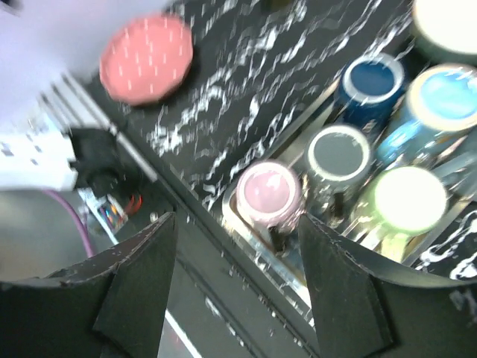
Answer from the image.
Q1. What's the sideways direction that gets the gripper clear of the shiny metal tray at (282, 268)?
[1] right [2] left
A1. [2] left

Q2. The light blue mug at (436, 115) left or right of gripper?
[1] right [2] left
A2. [1] right

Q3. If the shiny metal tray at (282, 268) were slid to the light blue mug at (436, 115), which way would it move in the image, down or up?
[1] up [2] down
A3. [1] up

